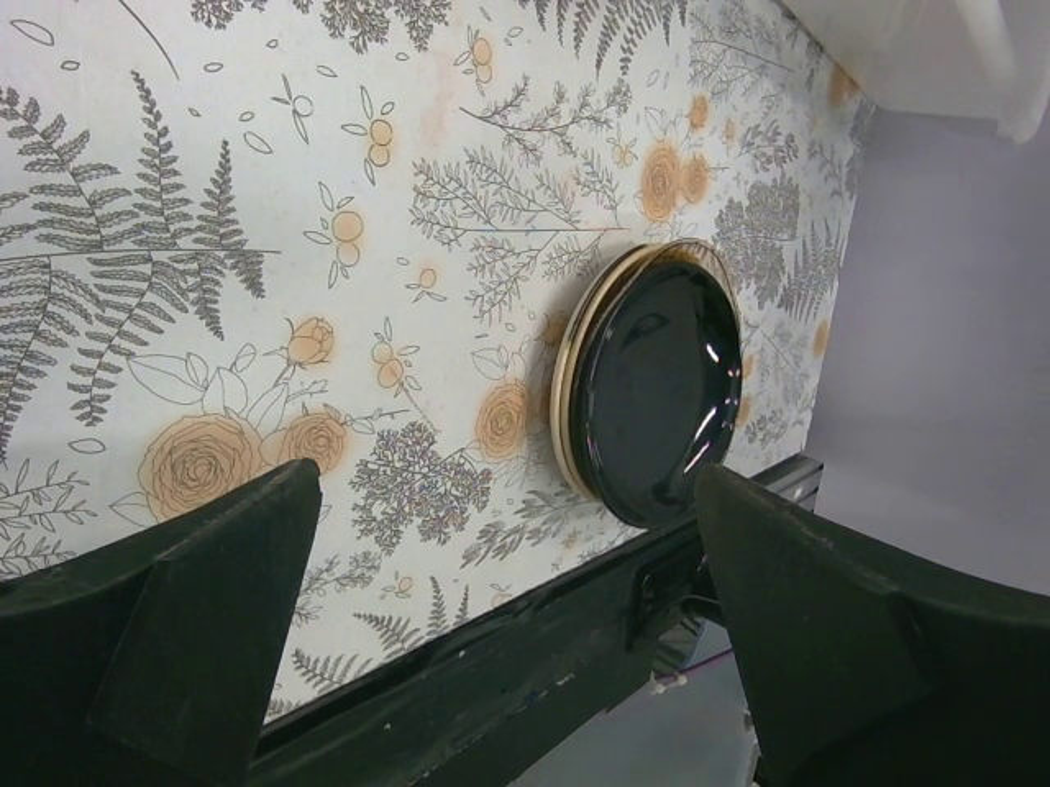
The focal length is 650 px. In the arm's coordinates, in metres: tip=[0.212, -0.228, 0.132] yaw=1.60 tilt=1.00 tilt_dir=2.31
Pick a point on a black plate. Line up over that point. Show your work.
Black plate: pixel (653, 405)
Going straight down, the gripper lands at: (256, 386)
Gap right in the image ≈ 0.224 m
Gap up in the image ≈ -0.053 m
Image right, in the arm's axes = (cos(yaw), sin(yaw)) = (cos(1.60), sin(1.60)) = (-0.029, 1.000)
Image up, in the arm's axes = (-sin(yaw), cos(yaw)) = (-1.000, -0.029)
Move = gap right × image right + gap up × image up = 0.224 × (-0.029, 1.000) + (-0.053) × (-1.000, -0.029) = (0.047, 0.226) m
Goal = tip + move = (0.212, -0.228) + (0.047, 0.226) = (0.259, -0.002) m
Distance to move = √(0.047² + 0.226²) = 0.231 m
Lined up already (within 0.02 m)? 0.231 ≥ 0.02, so no
